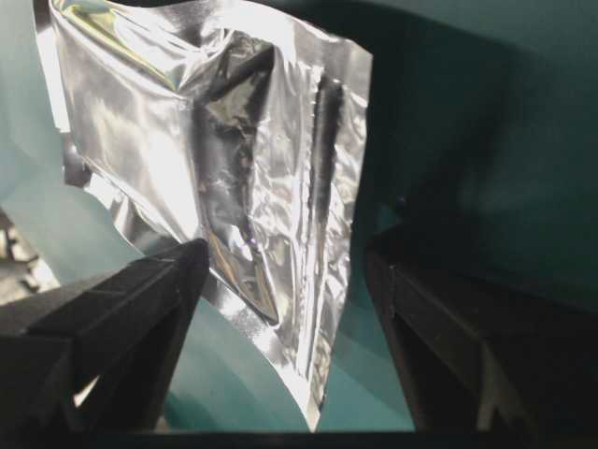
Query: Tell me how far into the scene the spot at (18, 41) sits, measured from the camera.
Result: Roughly 12.2 inches.
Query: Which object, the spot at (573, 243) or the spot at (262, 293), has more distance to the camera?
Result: The spot at (262, 293) is further away.
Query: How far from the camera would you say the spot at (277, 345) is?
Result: I'd estimate 8.0 inches.
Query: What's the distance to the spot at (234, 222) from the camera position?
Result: Looks like 7.6 inches.
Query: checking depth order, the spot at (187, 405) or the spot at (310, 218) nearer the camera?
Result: Pretty sure it's the spot at (310, 218).
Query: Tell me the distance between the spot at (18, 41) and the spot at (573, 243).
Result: That's roughly 11.5 inches.
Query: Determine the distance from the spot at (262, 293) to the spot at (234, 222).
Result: 1.0 inches
